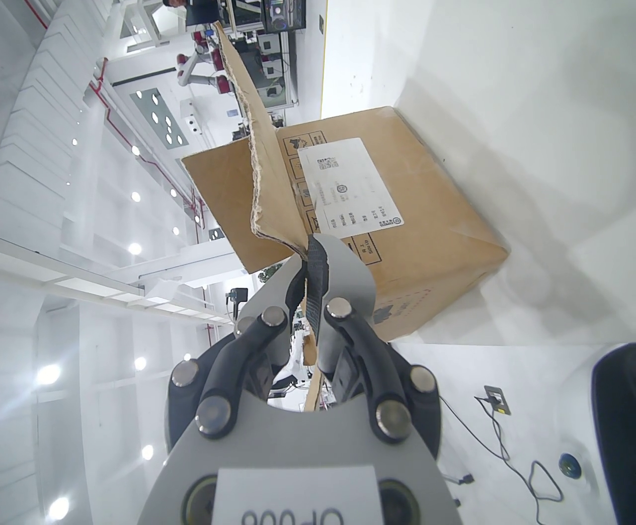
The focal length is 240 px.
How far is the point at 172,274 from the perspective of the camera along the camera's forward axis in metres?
4.673

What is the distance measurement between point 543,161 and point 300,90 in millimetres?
3955

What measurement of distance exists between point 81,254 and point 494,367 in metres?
4.646

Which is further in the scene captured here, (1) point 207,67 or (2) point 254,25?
(1) point 207,67

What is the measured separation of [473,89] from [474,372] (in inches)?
55.99

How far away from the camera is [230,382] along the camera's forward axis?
6.6cm

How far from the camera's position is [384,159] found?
228 millimetres

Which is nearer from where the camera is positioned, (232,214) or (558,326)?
(558,326)

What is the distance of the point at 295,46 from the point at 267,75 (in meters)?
0.549

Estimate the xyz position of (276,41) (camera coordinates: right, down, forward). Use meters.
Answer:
(-0.357, -2.744, 2.867)

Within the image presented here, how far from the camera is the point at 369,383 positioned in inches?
2.59

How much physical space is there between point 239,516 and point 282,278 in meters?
0.078

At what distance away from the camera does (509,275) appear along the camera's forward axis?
0.625ft

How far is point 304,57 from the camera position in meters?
2.721

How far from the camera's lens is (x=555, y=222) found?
0.144 meters

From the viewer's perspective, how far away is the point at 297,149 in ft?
0.789

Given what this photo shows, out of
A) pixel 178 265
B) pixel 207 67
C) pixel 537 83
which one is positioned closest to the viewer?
pixel 537 83

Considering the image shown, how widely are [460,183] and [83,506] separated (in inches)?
183.78

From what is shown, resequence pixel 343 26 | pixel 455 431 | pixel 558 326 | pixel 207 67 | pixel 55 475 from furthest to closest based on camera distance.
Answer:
pixel 207 67, pixel 55 475, pixel 455 431, pixel 343 26, pixel 558 326

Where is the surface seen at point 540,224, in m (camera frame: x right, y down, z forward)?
(0.168, -0.023, 0.155)

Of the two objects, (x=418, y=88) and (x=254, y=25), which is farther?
(x=254, y=25)

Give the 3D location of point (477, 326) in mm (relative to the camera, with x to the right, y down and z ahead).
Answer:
(181, 72, 238)

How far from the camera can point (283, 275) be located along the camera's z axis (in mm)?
112
